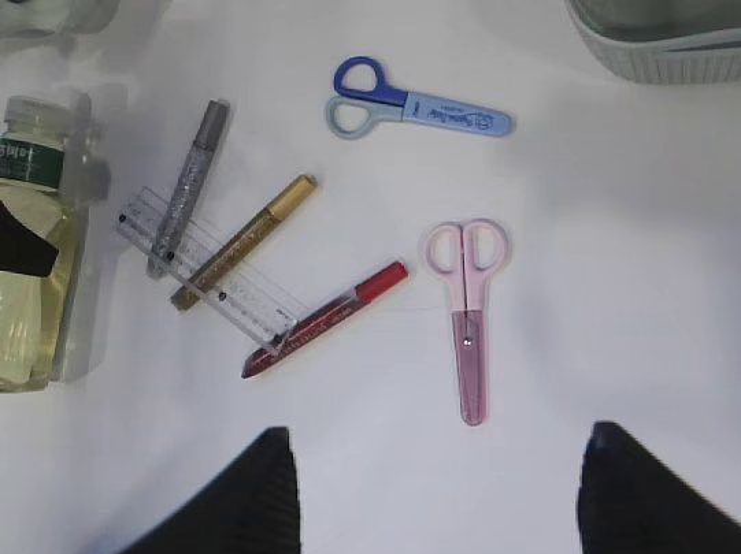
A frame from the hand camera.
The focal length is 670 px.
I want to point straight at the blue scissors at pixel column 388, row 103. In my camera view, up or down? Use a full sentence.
From the wrist cam's viewpoint, getting the tool on the blue scissors at pixel column 388, row 103 means going up.

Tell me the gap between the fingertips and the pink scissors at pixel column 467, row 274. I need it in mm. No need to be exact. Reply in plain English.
Distance from the fingertips to the pink scissors at pixel column 467, row 274: 289 mm.

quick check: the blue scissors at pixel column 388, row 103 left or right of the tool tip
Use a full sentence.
With respect to the fingers, the blue scissors at pixel column 388, row 103 are located on the left.

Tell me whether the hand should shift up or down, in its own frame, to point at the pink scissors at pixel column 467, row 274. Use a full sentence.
To aim directly at the pink scissors at pixel column 467, row 274, the end effector must shift, in its own frame, down.

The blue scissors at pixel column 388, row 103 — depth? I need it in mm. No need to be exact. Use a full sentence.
The blue scissors at pixel column 388, row 103 sit 429 mm from the camera.

